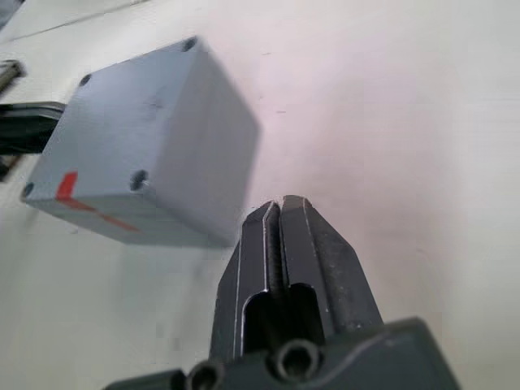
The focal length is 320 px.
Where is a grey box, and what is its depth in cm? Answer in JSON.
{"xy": [145, 162], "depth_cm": 10.8}
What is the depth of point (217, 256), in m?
0.141
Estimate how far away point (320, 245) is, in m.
0.069
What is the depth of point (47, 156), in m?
0.140
